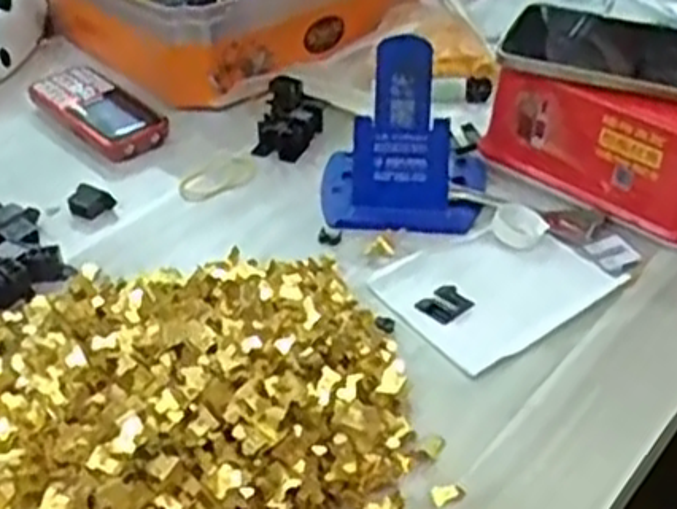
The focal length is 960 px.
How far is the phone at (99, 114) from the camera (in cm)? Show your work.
Opposite edges: (45, 75), (154, 148)
Physical span across the line of sight ≈ 9.6 cm
Span in pixels = √((154 - 45)² + (148 - 75)²) = 131 px
Depth = focal length × physical span / span in pixels = 960 × 9.6 / 131 = 70.4 cm
